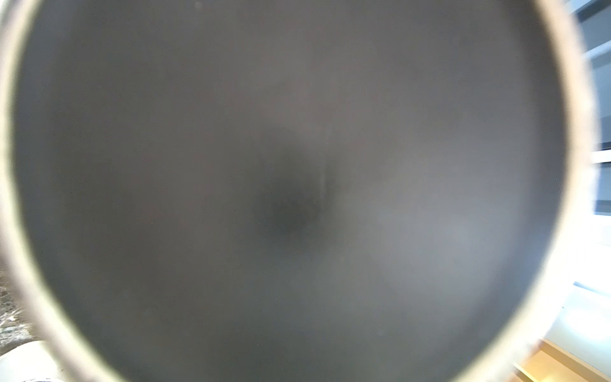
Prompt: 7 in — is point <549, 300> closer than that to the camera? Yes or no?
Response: yes

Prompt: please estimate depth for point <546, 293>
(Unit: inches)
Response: Maybe 3.1 in.

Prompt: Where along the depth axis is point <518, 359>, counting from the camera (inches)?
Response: I'd say 3.0 in.

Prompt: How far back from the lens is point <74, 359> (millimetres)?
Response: Roughly 66 mm from the viewpoint.

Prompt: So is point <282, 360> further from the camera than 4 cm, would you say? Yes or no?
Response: yes

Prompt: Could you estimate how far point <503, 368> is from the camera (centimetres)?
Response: 7.5 cm, roughly.

